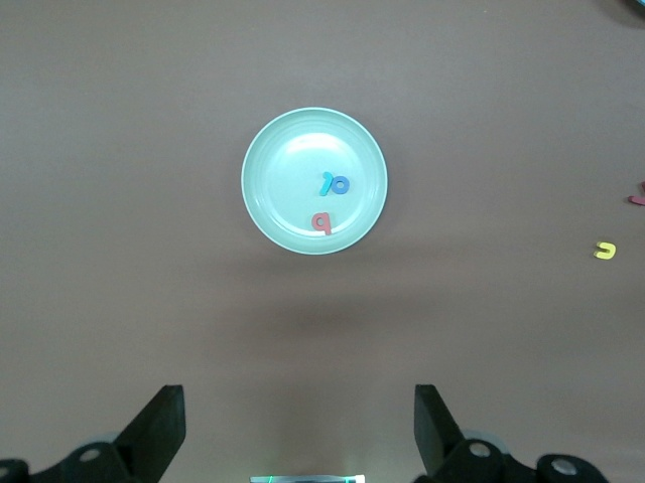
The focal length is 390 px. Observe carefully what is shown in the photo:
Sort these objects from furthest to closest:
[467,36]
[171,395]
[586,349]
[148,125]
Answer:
[586,349] → [148,125] → [467,36] → [171,395]

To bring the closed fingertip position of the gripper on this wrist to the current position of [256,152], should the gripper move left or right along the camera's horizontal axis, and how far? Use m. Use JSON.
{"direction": "left", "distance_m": 0.083}

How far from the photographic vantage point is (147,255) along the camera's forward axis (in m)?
0.58

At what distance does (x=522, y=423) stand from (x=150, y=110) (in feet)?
2.42

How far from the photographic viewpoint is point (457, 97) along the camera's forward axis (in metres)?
0.52

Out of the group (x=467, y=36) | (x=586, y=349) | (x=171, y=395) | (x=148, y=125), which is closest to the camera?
(x=171, y=395)

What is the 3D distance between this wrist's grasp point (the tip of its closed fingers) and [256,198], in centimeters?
40.9

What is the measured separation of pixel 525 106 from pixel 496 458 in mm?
537

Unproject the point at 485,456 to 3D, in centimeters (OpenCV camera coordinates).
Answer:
(4.1, 5.5, 10.0)

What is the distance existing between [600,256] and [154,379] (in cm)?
70.5

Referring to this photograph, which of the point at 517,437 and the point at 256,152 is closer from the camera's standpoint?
the point at 256,152

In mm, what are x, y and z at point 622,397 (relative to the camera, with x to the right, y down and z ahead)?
(467, 240, 609)

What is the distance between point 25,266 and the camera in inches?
23.33

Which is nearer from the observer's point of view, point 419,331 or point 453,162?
point 453,162

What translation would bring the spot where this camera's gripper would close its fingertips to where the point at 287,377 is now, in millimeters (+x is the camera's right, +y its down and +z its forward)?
(-50, 148, 455)

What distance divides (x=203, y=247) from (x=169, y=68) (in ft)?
0.82

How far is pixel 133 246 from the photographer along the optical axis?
0.58m

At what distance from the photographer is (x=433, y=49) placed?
0.51 metres

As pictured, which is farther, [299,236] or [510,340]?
[510,340]

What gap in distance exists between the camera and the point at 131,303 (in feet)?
1.97

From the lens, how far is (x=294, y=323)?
599mm

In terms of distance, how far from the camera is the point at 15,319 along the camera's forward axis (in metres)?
0.61

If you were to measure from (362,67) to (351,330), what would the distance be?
376mm

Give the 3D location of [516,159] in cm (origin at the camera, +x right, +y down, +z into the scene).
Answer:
(26.4, -12.0, 53.7)

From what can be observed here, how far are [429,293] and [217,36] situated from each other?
0.47m

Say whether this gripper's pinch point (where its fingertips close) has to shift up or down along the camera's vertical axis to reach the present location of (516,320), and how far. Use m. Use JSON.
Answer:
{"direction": "down", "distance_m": 0.051}

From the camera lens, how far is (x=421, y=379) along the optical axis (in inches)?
24.11
